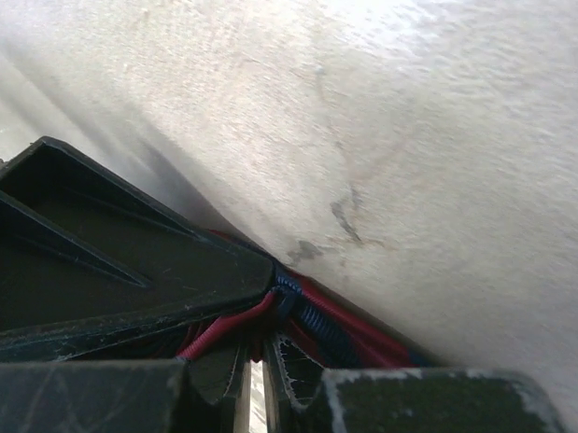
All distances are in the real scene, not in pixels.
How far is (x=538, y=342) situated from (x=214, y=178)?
91mm

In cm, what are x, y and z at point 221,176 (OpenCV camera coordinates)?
(-2.0, -1.2, 12.0)

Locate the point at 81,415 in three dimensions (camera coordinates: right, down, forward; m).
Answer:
(-0.016, 0.016, 0.030)

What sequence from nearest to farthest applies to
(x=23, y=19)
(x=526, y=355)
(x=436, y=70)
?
(x=436, y=70), (x=526, y=355), (x=23, y=19)

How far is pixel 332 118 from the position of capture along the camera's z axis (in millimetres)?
82

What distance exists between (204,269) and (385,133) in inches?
2.64

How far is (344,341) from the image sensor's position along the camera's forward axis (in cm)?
11.5

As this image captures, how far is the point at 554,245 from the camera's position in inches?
2.68

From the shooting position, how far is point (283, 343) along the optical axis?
11.3 centimetres

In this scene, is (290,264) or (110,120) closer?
(290,264)

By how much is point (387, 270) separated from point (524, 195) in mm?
38

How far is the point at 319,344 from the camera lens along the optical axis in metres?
0.116

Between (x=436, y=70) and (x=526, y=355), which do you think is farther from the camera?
(x=526, y=355)

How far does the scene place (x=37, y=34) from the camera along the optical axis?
5.67 inches

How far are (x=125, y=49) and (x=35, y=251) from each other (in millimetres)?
63

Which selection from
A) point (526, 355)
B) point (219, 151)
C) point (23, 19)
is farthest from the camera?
point (23, 19)

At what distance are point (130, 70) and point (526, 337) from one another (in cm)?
12.2

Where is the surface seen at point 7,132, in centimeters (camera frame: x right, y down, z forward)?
(-18.7, -5.6, 25.7)

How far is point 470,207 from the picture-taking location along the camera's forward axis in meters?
0.074

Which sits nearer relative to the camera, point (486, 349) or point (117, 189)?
point (486, 349)

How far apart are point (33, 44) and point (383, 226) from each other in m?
0.153

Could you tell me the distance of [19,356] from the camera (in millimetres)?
87

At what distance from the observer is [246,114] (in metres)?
0.097
